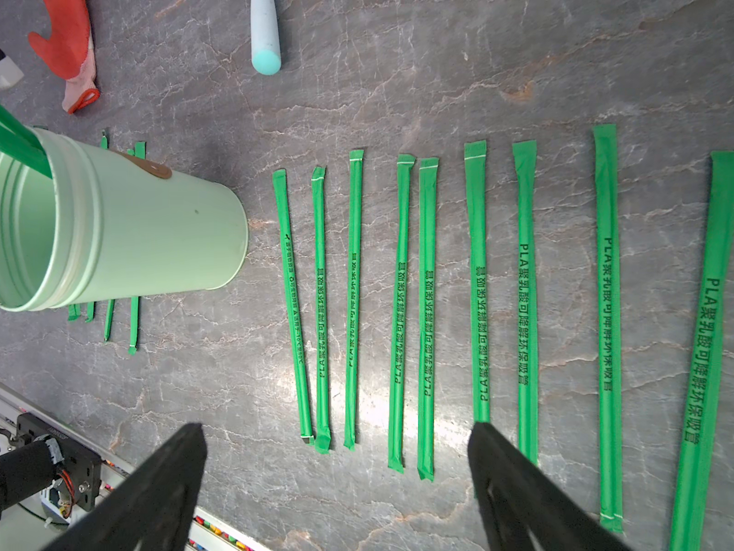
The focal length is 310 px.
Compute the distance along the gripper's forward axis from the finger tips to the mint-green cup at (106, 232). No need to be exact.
~11 centimetres

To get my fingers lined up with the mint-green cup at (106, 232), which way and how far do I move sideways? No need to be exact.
Left by 14 centimetres

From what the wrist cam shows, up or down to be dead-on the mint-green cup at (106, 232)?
Up

